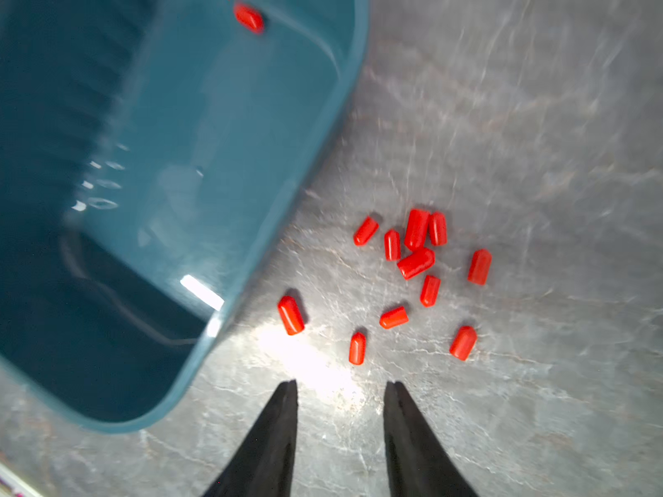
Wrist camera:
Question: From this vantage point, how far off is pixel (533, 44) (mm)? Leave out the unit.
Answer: 158

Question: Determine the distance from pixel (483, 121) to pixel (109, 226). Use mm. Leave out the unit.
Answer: 260

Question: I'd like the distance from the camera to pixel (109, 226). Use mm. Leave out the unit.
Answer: 203

